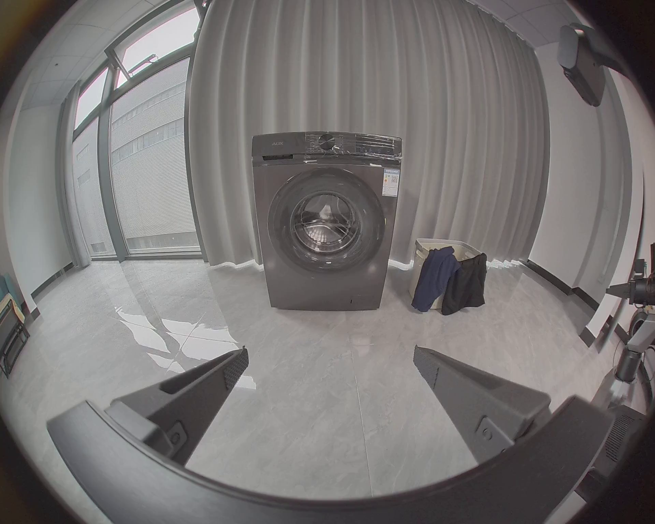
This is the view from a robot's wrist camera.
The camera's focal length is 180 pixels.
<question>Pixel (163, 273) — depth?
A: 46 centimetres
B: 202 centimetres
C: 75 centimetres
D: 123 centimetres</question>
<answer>D: 123 centimetres</answer>
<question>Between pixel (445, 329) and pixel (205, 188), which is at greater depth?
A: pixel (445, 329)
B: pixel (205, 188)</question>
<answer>B: pixel (205, 188)</answer>
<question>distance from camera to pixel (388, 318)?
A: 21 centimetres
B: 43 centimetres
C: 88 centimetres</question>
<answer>C: 88 centimetres</answer>
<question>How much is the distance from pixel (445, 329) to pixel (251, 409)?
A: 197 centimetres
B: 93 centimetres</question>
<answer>B: 93 centimetres</answer>
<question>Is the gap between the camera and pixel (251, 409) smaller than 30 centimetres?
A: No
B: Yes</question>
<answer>A: No</answer>
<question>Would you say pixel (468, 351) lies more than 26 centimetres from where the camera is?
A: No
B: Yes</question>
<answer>B: Yes</answer>
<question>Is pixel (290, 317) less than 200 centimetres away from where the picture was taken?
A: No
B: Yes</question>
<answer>B: Yes</answer>
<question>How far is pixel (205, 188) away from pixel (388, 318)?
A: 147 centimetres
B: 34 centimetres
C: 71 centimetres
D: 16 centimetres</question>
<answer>A: 147 centimetres</answer>
